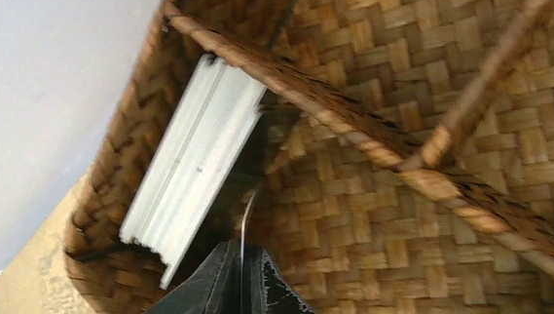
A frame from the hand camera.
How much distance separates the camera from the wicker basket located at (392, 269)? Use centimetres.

Estimated at 18.0 centimetres.

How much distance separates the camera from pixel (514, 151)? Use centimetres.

Estimated at 15.8 centimetres.

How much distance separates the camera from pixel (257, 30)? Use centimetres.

Estimated at 18.8 centimetres.

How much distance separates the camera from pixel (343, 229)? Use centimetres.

Estimated at 18.9 centimetres.

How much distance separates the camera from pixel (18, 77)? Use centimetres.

Estimated at 18.8 centimetres.

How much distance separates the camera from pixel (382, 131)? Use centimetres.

Estimated at 14.1 centimetres.

